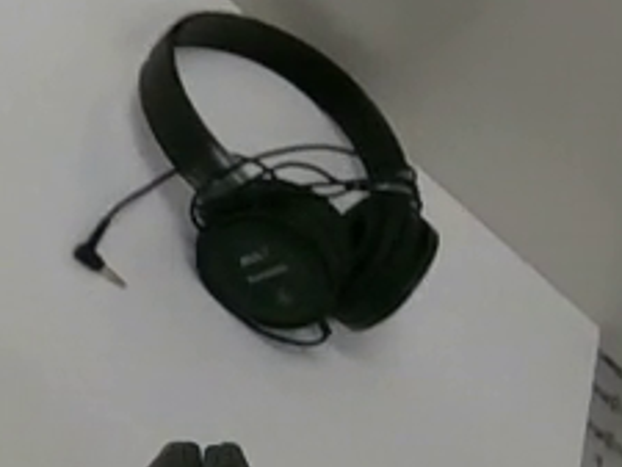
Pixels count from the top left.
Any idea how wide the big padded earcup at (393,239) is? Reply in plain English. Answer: The big padded earcup at (393,239) measures 3.6 cm across.
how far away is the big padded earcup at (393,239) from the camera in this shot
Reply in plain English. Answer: Measured from the camera, the big padded earcup at (393,239) is 51.0 cm away.
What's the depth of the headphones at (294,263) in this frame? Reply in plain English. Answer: The z-distance from the camera to the headphones at (294,263) is 48.9 cm.
